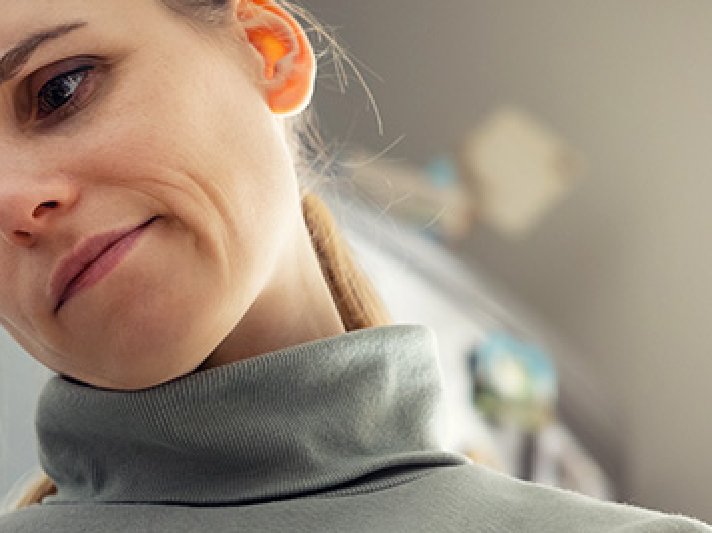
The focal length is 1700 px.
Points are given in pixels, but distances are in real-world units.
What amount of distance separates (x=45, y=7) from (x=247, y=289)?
0.62 feet

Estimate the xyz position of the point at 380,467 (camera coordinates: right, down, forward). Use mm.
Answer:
(13, 110, 932)

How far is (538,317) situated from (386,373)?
1.81 m

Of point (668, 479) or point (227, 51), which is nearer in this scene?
point (227, 51)

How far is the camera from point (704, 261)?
2700 millimetres

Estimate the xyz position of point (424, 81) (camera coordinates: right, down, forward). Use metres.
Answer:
(0.11, -0.32, 2.95)

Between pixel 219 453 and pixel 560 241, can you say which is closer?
pixel 219 453

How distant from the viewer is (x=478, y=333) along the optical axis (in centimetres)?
224

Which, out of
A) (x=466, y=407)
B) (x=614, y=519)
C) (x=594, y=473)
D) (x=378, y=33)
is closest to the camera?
(x=614, y=519)

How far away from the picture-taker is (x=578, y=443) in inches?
102

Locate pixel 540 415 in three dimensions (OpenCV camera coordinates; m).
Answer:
(0.24, 0.20, 2.30)

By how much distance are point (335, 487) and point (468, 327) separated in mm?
1297

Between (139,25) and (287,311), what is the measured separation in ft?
0.66

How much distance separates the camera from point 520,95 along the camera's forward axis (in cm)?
287

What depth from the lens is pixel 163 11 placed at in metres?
0.96

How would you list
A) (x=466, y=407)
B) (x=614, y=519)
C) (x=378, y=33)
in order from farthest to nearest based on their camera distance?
(x=378, y=33) → (x=466, y=407) → (x=614, y=519)

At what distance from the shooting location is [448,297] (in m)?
2.17

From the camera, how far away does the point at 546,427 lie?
2.33 meters

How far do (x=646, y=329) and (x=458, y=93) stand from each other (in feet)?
1.69

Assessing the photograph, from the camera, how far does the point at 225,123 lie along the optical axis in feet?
3.04

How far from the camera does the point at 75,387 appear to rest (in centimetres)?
99

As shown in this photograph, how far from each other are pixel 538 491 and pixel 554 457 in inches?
57.7
